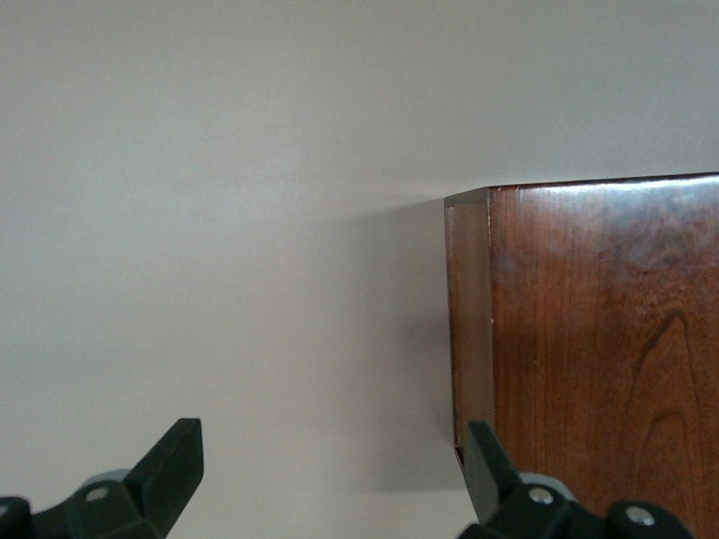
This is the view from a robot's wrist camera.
Prompt: Could you estimate how far the dark reddish box at (588,341) is from the camera?
Response: about 38.0 cm

Prompt: Of the point at (135,528) and the point at (30,392), which one is farther from the camera?
Response: the point at (30,392)

Prompt: Tell me the distance from the viewpoint to the point at (682,278).
Response: about 37.3 cm

